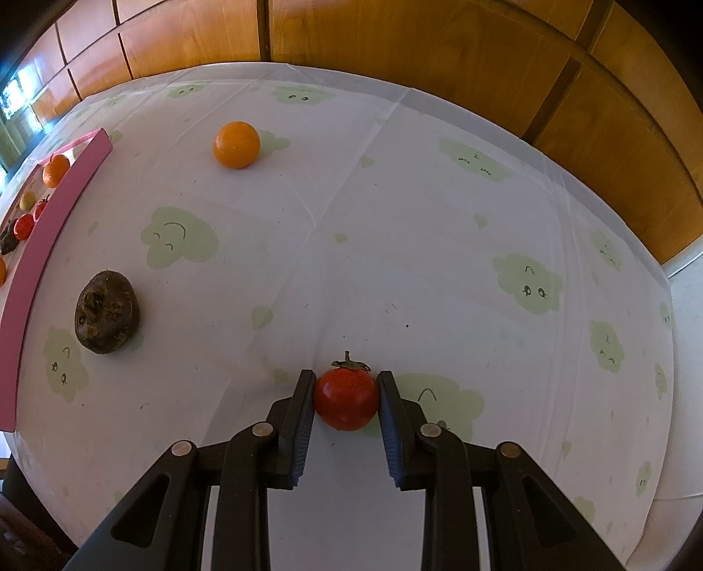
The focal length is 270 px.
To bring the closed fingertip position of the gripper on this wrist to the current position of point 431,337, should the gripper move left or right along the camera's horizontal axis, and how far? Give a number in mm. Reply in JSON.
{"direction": "right", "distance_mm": 43}

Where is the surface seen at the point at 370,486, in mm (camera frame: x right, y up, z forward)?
(11, -84, 106)

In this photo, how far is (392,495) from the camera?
105 millimetres

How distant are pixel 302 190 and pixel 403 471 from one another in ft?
0.524

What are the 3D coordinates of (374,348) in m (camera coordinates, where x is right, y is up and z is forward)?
(0.014, -0.020, 0.130)

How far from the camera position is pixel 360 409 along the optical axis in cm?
10.3

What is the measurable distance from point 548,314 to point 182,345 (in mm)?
226

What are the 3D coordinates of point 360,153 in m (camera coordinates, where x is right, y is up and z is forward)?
(0.010, 0.114, 0.177)

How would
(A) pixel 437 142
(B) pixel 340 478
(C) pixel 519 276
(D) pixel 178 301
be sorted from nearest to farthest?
(B) pixel 340 478 < (D) pixel 178 301 < (C) pixel 519 276 < (A) pixel 437 142

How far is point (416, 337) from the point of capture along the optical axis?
0.440ft

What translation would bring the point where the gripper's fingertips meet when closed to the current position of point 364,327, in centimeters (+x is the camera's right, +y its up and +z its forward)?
(0.8, 2.7, 0.4)

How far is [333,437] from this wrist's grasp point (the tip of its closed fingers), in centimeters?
2.9

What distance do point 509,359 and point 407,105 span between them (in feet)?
0.823

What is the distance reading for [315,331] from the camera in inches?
5.12

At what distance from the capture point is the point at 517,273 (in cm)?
15.6

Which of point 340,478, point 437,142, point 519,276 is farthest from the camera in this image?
point 437,142

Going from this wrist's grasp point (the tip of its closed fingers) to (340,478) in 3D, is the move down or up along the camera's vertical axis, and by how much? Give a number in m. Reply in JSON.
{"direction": "down", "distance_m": 0.042}

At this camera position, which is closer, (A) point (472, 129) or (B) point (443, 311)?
(B) point (443, 311)

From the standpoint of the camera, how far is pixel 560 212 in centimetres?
19.0

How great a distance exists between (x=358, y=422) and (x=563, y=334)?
157 mm

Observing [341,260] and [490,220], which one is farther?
[490,220]

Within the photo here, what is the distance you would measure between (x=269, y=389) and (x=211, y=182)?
0.144 meters

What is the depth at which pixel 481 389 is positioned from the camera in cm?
12.8

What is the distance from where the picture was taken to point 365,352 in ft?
0.423

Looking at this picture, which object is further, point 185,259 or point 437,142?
point 437,142

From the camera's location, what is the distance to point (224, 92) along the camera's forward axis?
0.205 meters

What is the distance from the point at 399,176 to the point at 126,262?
196 millimetres
